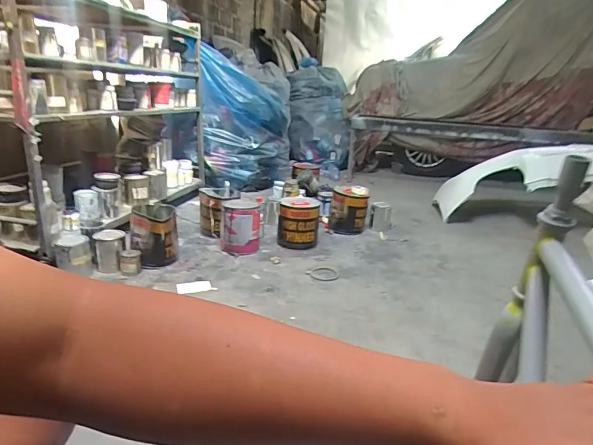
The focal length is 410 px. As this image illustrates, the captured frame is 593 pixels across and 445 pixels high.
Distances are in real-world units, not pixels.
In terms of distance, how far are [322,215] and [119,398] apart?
1858mm

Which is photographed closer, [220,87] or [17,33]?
[17,33]

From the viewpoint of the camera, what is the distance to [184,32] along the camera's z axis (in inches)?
96.72

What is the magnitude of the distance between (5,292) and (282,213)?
1522 millimetres

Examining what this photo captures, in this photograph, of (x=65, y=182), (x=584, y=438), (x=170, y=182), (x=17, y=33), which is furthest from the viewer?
(x=170, y=182)

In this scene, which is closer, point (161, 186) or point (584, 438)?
point (584, 438)

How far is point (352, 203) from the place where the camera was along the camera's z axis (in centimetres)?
195.0

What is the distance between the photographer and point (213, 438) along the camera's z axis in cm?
24.0

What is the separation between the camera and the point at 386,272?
1.64 m

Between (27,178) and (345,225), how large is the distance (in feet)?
4.39

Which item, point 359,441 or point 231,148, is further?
point 231,148

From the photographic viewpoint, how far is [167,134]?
262.1cm

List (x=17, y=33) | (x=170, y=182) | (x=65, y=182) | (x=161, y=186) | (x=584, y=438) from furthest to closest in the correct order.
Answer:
(x=170, y=182)
(x=161, y=186)
(x=65, y=182)
(x=17, y=33)
(x=584, y=438)

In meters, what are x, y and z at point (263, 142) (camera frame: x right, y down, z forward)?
(-0.212, -0.511, 2.613)

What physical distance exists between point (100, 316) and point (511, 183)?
2418 mm

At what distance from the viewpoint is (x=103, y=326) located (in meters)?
0.24

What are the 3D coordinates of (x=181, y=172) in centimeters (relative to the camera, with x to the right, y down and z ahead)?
(-69.5, -30.1, 248.0)

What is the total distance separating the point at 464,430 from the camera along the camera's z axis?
207 mm

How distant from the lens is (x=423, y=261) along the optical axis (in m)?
1.70

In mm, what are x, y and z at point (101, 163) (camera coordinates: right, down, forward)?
(-1241, -373, 2608)

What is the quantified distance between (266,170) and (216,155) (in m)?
0.33

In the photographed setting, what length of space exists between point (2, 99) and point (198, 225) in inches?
35.45

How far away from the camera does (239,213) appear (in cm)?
168.3
